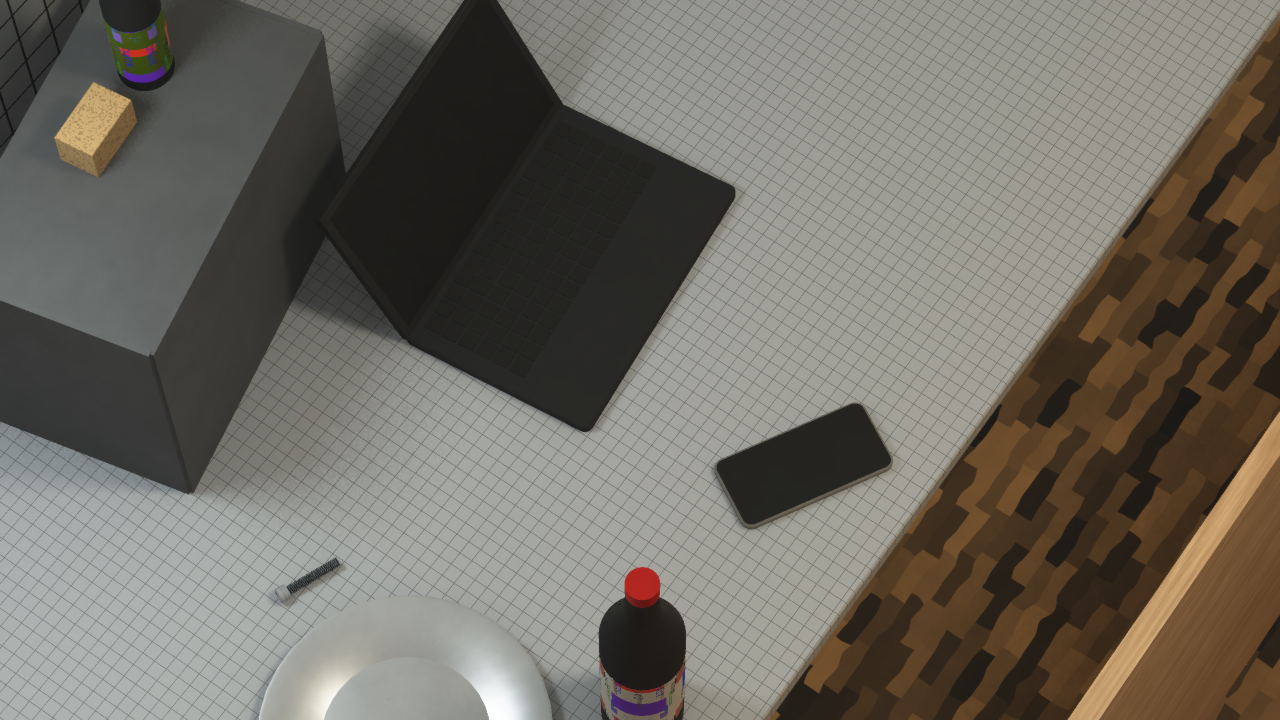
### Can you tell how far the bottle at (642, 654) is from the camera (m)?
~2.94 m

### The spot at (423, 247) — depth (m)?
~3.29 m

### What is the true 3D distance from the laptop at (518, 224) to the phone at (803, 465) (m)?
~0.37 m

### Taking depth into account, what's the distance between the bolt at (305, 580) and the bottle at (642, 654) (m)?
~0.40 m

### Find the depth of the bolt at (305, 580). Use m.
~3.18 m

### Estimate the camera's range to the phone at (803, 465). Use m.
~3.24 m

